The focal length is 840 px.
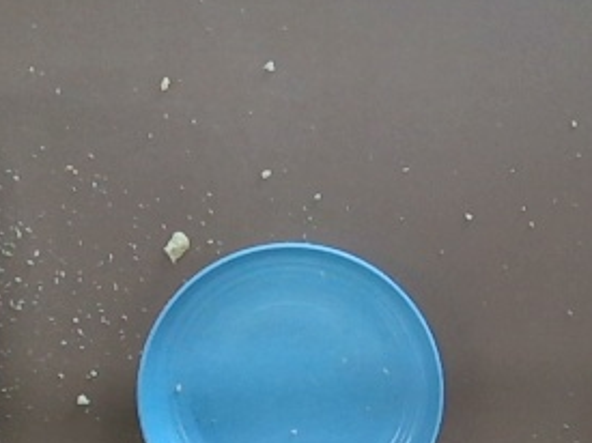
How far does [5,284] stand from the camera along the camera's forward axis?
1.806 feet

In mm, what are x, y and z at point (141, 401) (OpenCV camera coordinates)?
(-100, 116, 531)

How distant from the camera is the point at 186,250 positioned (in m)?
0.55

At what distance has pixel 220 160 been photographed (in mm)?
552

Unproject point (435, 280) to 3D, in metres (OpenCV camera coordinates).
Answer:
(0.093, 0.040, 0.556)

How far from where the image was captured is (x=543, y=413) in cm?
55.9

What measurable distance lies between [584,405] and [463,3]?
0.919ft

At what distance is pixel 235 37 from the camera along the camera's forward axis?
55.1 centimetres

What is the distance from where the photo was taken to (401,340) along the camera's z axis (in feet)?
1.78

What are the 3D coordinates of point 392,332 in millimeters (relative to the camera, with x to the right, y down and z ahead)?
(63, 73, 544)

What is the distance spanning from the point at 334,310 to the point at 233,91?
15.7 centimetres

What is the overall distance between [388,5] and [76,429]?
0.35 meters

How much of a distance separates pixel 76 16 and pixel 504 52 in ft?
0.91

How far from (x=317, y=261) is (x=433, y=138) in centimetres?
11.2

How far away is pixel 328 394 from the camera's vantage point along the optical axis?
1.803ft

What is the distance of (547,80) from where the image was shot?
555 mm

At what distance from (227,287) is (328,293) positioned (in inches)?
2.60

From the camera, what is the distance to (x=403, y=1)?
1.812 ft
